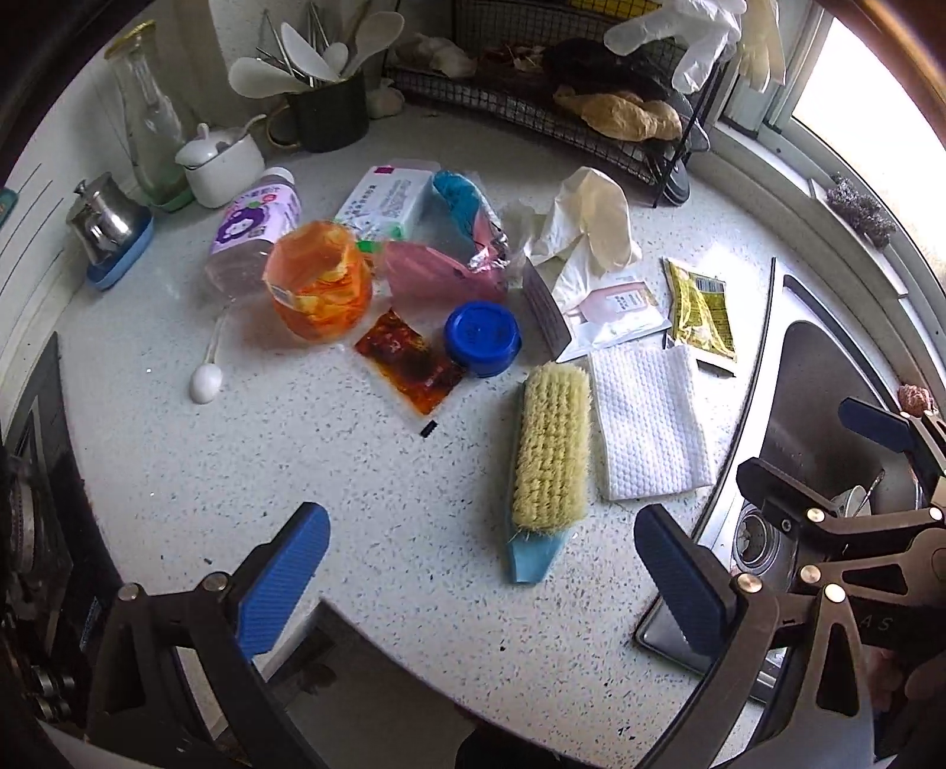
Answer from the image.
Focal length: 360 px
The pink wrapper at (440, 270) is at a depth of 0.20m.
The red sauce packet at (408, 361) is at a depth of 0.21m.
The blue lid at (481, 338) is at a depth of 0.20m.
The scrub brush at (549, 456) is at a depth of 0.17m.
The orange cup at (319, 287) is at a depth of 0.18m.
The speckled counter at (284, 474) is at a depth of 0.19m.
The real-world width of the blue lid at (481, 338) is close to 0.05m.
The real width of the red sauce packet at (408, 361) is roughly 0.03m.
